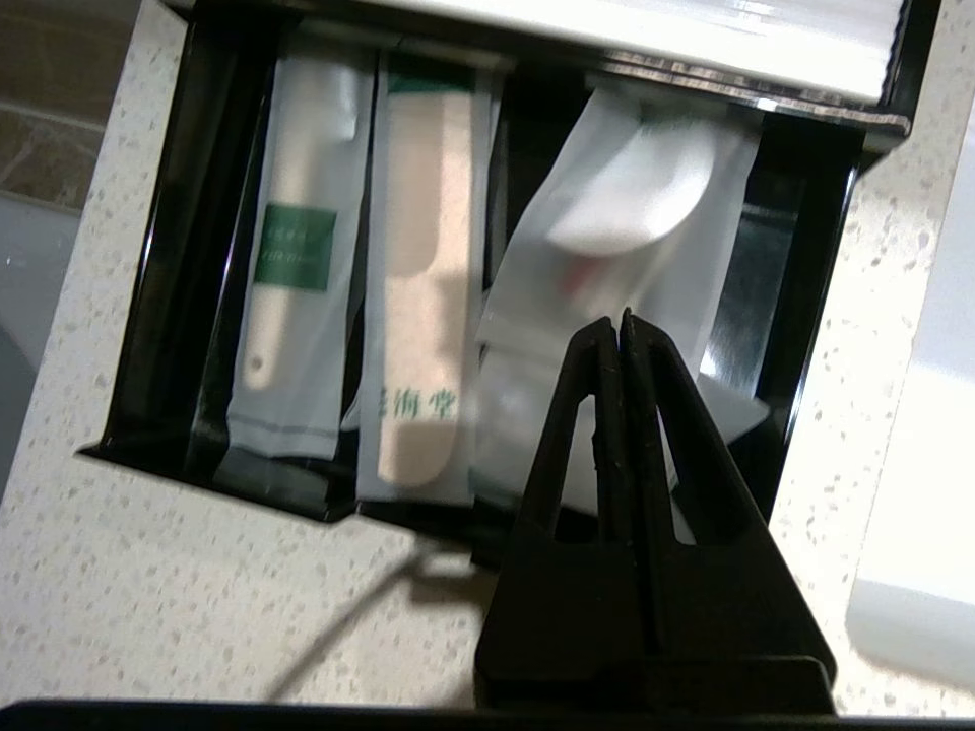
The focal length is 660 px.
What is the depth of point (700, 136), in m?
0.19
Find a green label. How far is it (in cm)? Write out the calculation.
Location: (300, 226)
Edge pixels: (290, 285), (300, 207)
Apparent size = √((300 − 290)² + (285 − 207)²) = 79 px
Actual size ≈ 2.7 cm
Depth = focal length × actual size / apparent size = 660 × 2.7 / 79 = 22.6 cm
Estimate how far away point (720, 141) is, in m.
0.19
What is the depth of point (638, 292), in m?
0.20
